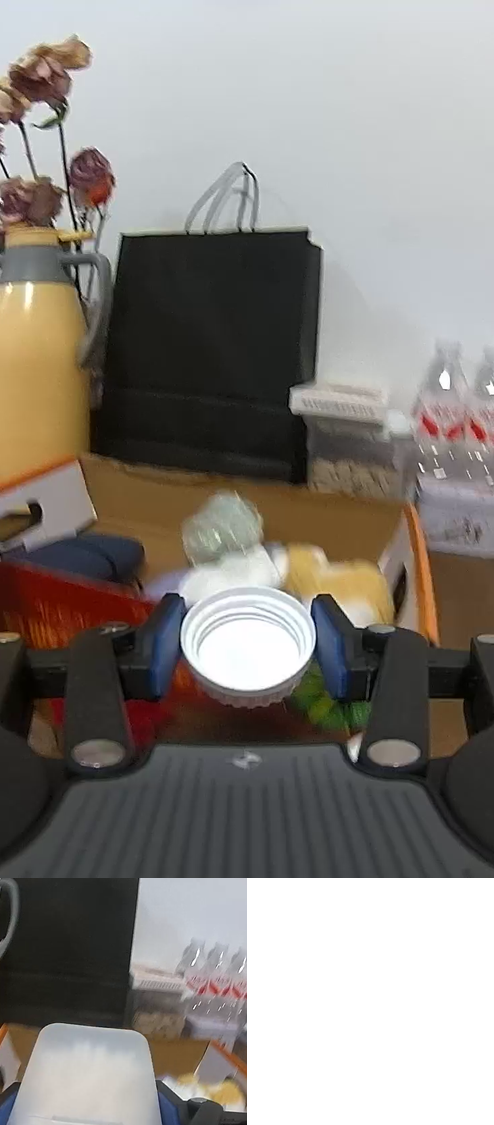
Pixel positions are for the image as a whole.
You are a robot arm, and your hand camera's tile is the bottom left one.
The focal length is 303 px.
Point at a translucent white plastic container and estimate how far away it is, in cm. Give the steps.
Pixel: (90, 1091)
Opposite edges: (16, 1099), (157, 1098)
Apparent size = √((157 - 16)² + (1099 - 1098)²) = 141 px
Actual size ≈ 5.7 cm
Distance from the camera = focal length × actual size / apparent size = 303 × 5.7 / 141 = 12.2 cm
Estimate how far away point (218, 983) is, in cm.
63.2
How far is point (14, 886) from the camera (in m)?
0.412
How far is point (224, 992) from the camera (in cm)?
63.7
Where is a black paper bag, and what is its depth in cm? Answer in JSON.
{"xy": [70, 945], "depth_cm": 53.9}
